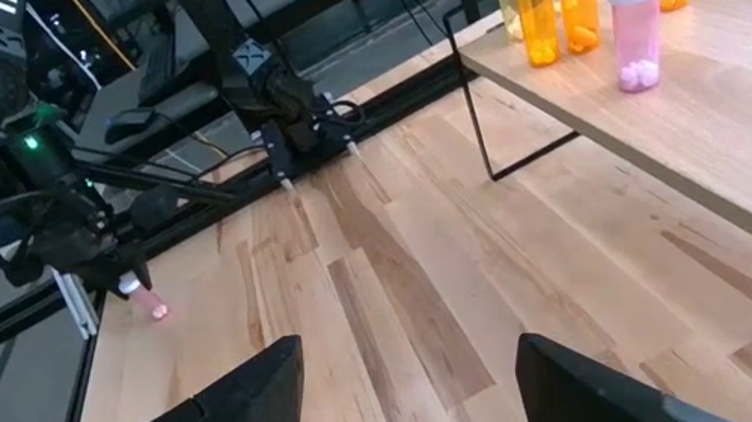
Suppose the gripper grabbed at its current spot and missed the yellow bottle near x=544, y=50; from the camera's view, was the miss to the left or right of the yellow bottle near x=544, y=50?
Answer:
left
If the gripper's lateral error is its position minus the pink bottle near x=641, y=44's, with rightward positive in the camera view, is that error negative or positive?
Answer:
negative
If the camera image were accidentally flipped horizontally twice, which side of the gripper would the yellow bottle near x=544, y=50 be on, right or left?
Answer:
right
